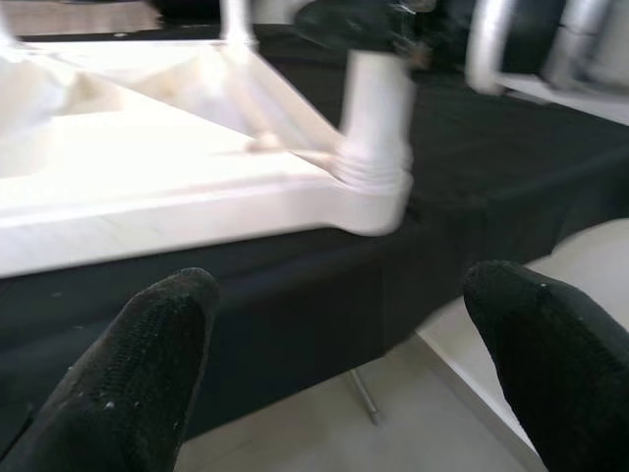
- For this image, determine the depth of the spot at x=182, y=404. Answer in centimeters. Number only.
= 7.6
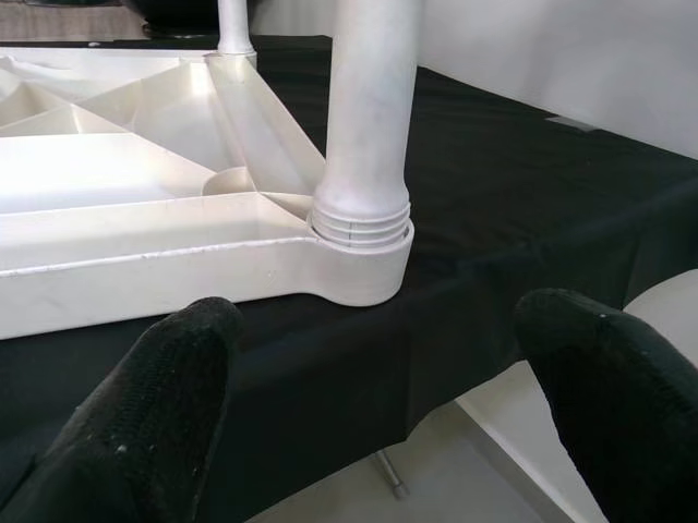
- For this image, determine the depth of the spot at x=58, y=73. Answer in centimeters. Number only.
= 48.1
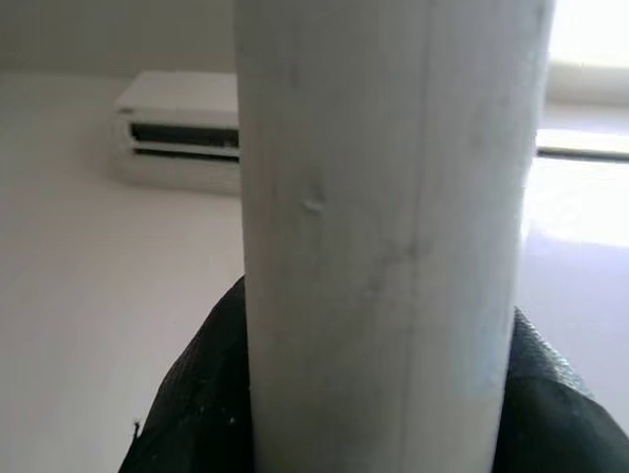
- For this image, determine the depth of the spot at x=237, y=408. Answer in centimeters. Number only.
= 6.3
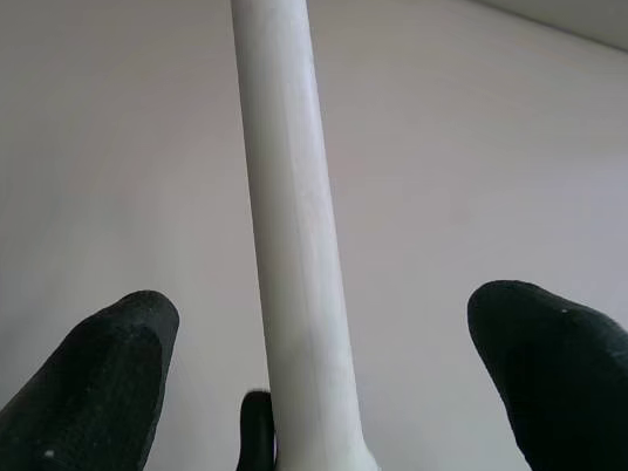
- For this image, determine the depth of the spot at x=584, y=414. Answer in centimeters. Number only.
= 6.7
